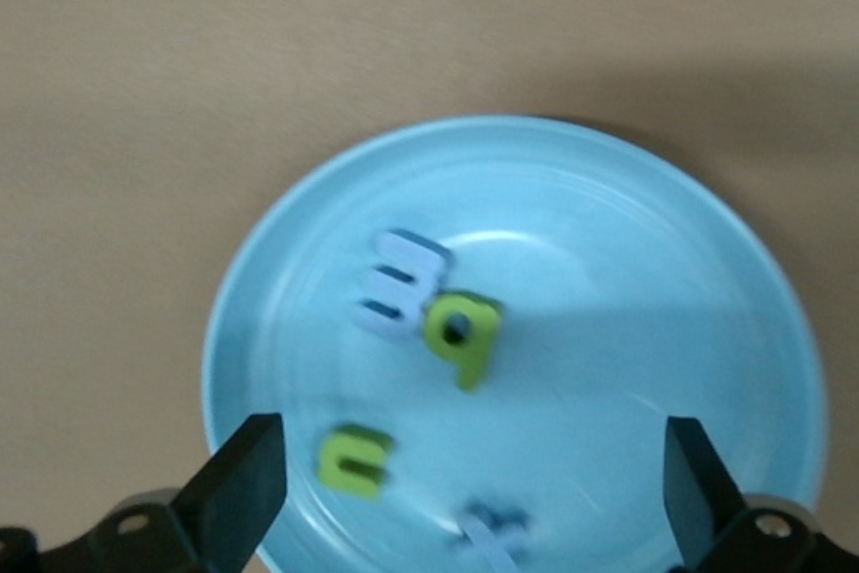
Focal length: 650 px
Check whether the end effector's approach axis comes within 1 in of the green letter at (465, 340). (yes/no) Yes
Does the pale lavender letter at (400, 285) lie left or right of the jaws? That's left.
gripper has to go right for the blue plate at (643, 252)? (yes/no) Yes
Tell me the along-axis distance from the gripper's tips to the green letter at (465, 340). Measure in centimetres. I'd say 5.7 cm.
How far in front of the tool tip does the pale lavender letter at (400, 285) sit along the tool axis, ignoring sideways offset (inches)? 2.2 in ahead.
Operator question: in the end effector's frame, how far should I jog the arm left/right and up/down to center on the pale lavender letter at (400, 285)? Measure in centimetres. Shift 2.8 cm left and 3.1 cm up.
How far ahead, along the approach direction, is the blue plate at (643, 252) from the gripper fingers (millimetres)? Roughly 52 mm.
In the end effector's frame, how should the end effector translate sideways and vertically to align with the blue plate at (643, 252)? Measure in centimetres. Go 5.3 cm right and 4.3 cm up.
